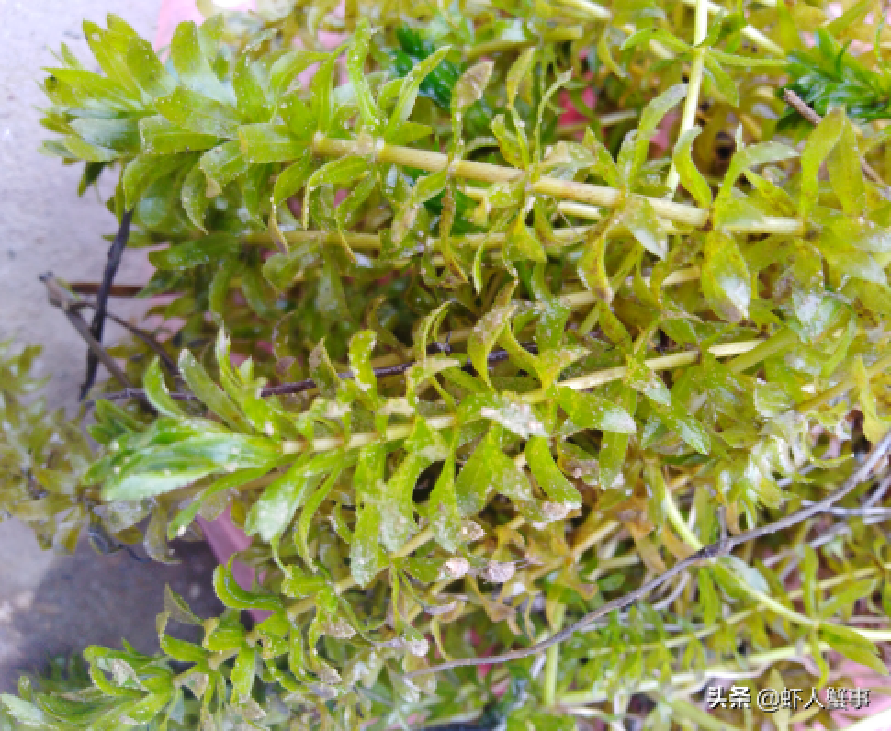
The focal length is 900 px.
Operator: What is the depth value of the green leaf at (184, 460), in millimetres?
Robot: around 93 millimetres
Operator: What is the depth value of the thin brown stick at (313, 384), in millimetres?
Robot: around 130 millimetres
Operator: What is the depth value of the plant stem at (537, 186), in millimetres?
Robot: around 107 millimetres
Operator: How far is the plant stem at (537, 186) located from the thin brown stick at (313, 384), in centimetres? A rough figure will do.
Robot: around 4 centimetres
